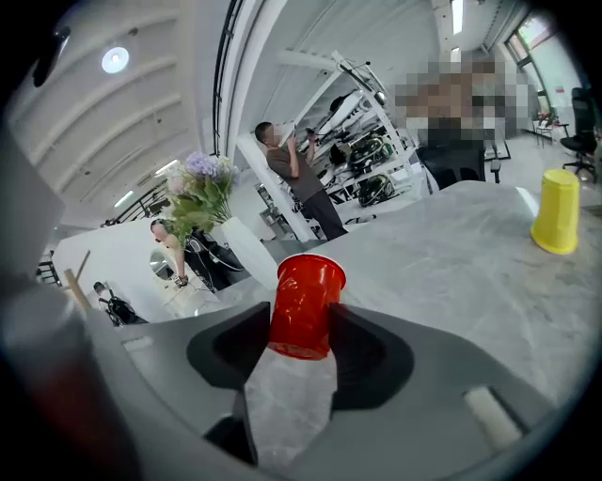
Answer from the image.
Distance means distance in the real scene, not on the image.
Input: Distance of pixel (360, 193) relative to pixel (369, 234)? A rough figure will do. Answer in a sentence.
Output: The distance is about 134 cm.
Input: what is distance of pixel (363, 176) to the camera
A rough figure will do. Answer in a sentence.
Output: It's 115 cm away.
Input: Which object, pixel (339, 311) or pixel (261, 123), has more distance to the camera? Answer in a sentence.
Output: It's pixel (261, 123).
